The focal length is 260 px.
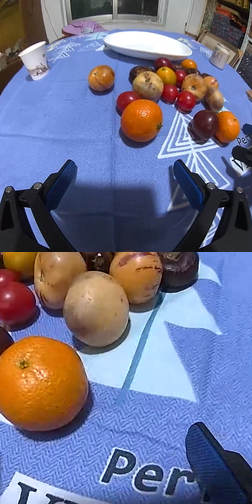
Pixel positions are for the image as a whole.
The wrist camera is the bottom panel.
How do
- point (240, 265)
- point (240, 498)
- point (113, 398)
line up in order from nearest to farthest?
point (240, 498)
point (113, 398)
point (240, 265)

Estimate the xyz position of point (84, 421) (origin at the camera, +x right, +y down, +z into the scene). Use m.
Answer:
(-0.021, 0.023, 0.135)

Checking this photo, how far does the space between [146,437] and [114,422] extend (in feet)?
0.06

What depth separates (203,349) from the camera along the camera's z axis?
156 millimetres

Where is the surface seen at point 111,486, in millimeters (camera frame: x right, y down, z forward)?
(-5, 51, 115)

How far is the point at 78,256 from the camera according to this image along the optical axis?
0.507 ft

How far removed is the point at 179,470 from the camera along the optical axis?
0.386ft

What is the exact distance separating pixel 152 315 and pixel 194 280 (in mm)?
52

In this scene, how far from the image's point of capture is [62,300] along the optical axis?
0.16 metres

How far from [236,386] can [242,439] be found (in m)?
0.03

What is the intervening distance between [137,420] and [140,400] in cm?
1.2

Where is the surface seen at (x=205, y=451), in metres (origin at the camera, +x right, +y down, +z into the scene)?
(0.032, 0.029, 0.099)

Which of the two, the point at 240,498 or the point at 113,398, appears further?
the point at 113,398

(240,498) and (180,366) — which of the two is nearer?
(240,498)

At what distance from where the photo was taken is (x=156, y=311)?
17.4 centimetres

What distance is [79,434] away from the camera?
131 millimetres

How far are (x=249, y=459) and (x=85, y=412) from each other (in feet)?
0.30

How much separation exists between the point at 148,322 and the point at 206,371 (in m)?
0.05

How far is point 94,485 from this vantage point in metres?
0.12

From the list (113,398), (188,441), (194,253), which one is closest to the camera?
(188,441)

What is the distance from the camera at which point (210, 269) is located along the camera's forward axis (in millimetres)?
197

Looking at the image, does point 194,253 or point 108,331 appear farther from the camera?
point 194,253

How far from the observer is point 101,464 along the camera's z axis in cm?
12.2
